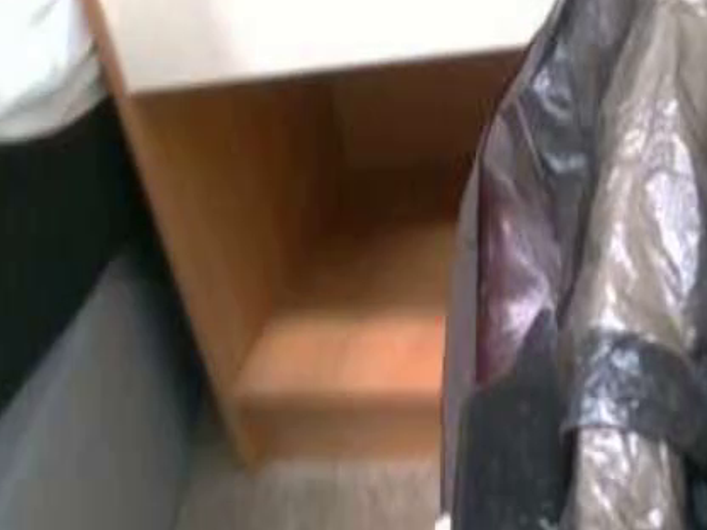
- Which lies at a shorter distance from the camera: point (153,291) or point (109,48)?
- It looks like point (109,48) is nearer.
- Please compute the straight-line distance between point (153,291) and point (109,48). Measure in inches.
- About 6.0 inches, straight-line.
- What's farther from the viewpoint: point (135,46) or point (223,228)?
- Point (223,228), it's more distant.
- Which has the lower depth value, point (33,194) or point (128,213)?
- Point (33,194) is the nearer one.
- How far is point (223,228) away from point (111,308)? Measure in inches.
- Estimated: 5.0 inches.
- Along the viewing direction, how far away is point (111,308)? Measure in inches.
- That's 23.7 inches.
